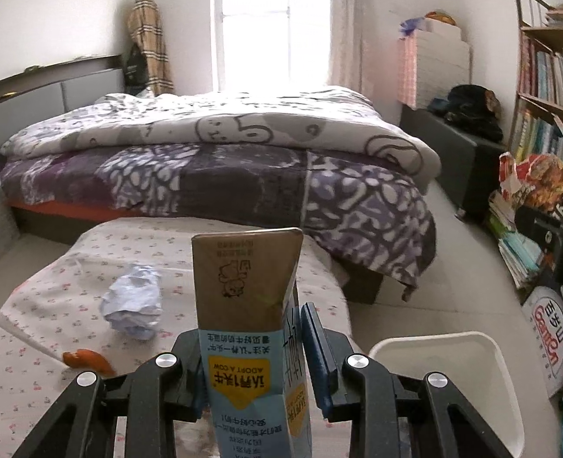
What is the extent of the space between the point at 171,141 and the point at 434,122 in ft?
4.745

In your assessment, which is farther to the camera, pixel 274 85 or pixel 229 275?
pixel 274 85

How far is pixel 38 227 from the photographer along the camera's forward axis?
2.867ft

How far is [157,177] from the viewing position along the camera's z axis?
1.867 ft

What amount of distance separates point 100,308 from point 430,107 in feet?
6.365

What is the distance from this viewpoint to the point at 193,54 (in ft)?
7.214

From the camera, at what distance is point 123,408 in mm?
55

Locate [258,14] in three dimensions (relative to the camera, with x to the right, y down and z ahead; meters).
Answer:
(-0.175, -2.058, 1.964)

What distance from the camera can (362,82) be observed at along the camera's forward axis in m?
2.032

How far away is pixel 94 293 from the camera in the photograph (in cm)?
35.1

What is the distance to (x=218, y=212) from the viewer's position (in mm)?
556

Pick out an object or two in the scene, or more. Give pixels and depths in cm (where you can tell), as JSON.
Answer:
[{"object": "milk carton", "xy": [253, 352], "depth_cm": 6.9}, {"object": "small orange scrap", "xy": [87, 360], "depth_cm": 23.9}, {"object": "low worktop", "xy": [474, 159], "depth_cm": 91.0}, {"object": "white bin", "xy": [496, 379]}]

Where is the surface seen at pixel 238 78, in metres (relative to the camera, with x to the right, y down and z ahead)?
(-0.407, -1.504, 2.366)

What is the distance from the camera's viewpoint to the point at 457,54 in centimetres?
134.6

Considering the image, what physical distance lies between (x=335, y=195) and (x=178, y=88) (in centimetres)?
265.2

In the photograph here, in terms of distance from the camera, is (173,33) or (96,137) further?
(173,33)

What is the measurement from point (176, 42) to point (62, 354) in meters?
2.918

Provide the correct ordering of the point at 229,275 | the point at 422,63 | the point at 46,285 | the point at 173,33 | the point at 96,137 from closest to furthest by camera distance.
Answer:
1. the point at 229,275
2. the point at 46,285
3. the point at 96,137
4. the point at 422,63
5. the point at 173,33
